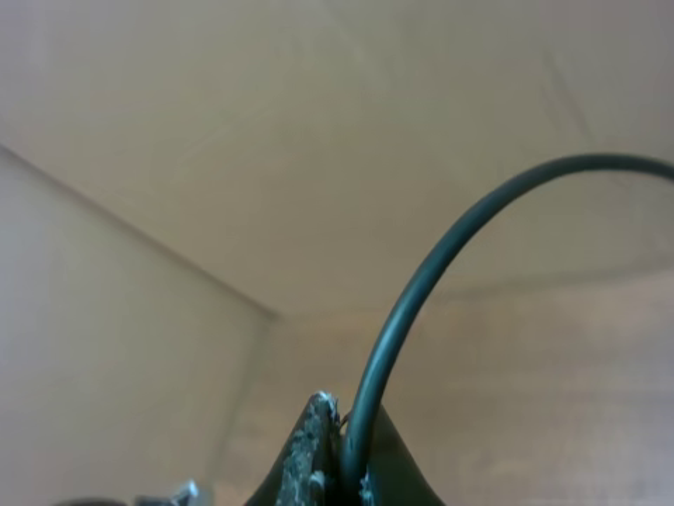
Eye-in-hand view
The surface at (405, 408) lies at roughly seventy-three centimetres from the camera.
As for the cardboard wall seen at (330, 127) and the surface at (413, 342), the farther away is the surface at (413, 342).
The estimated distance from the cardboard wall seen at (330, 127) to the surface at (413, 342) is forty-three centimetres.
Relative to the camera, the surface at (288, 111) sits at a depth of fifty-one centimetres.
In this image, the depth of the surface at (365, 167) is roughly fifty-six centimetres.
Taking the surface at (358, 453) as the reference, the surface at (164, 207) is farther away by seventy-three centimetres.
The estimated depth of the surface at (289, 93) from the camera is forty-nine centimetres.
